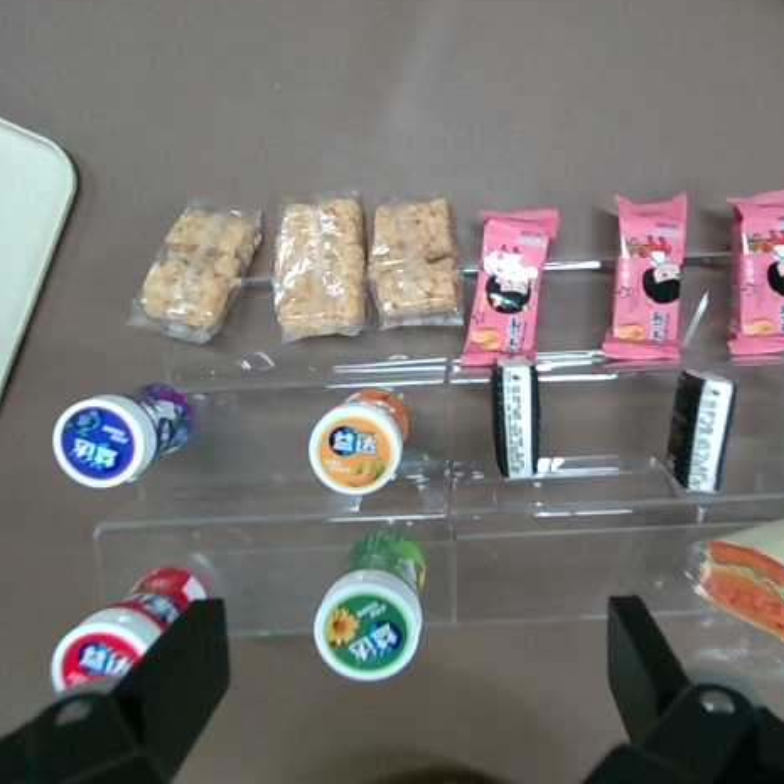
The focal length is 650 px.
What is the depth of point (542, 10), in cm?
52.3
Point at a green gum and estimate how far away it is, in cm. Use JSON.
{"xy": [368, 612], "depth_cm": 33.5}
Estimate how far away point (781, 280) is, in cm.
47.8
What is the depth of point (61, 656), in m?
0.336
